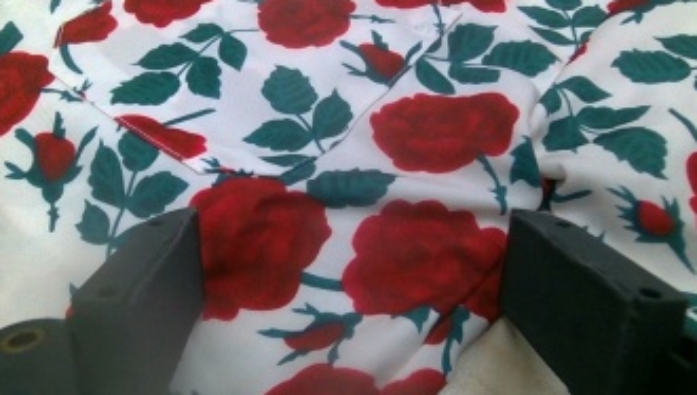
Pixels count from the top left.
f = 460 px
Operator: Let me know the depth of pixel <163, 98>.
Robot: Roughly 13.2 centimeters.
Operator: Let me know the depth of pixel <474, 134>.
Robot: Roughly 12.0 centimeters.
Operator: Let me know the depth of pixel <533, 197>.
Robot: Roughly 11.1 centimeters.
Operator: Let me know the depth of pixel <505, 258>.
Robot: Roughly 10.3 centimeters.
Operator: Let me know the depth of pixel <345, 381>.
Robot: Roughly 8.7 centimeters.
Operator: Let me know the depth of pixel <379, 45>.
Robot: Roughly 14.6 centimeters.
